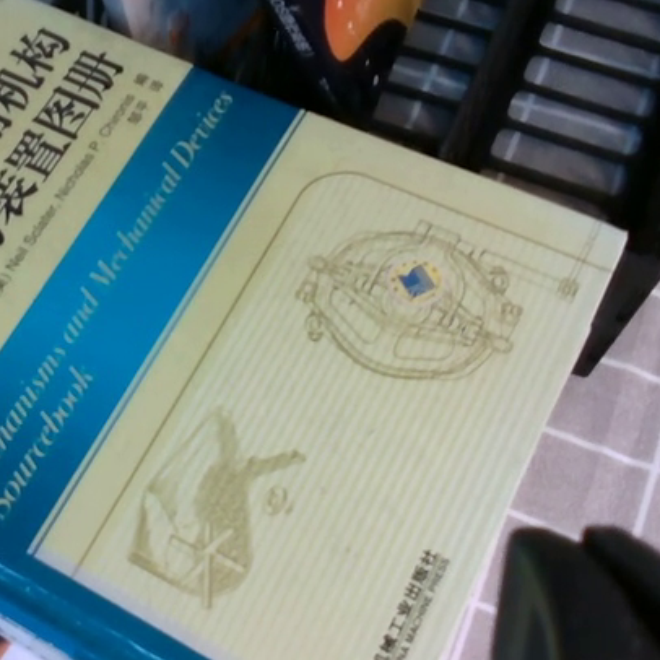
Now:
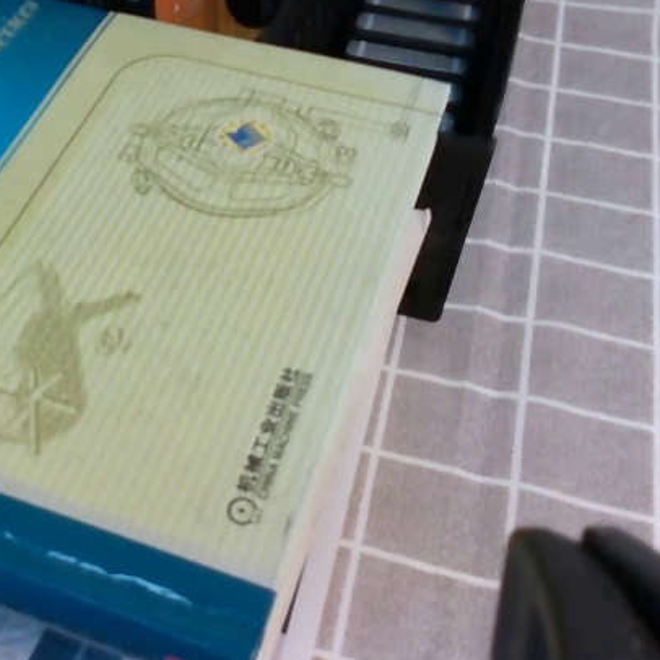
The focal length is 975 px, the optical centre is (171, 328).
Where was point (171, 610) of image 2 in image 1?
out of view
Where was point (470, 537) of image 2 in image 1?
hidden
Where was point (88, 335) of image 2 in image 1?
[257, 493]
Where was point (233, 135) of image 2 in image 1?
[404, 279]
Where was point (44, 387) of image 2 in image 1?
[217, 542]
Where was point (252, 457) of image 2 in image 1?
[388, 638]
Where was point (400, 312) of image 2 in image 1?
hidden
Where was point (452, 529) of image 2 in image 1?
hidden
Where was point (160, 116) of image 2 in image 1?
[337, 248]
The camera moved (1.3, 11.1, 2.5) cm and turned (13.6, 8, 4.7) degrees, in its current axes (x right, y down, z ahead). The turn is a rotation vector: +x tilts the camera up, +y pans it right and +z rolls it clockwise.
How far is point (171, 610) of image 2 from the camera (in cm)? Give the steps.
Match in image 1: out of view, so can't triangulate
Estimated depth: about 19.8 cm
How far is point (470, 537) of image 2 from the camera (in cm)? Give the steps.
Match in image 1: hidden, so can't triangulate
Estimated depth: about 33.4 cm
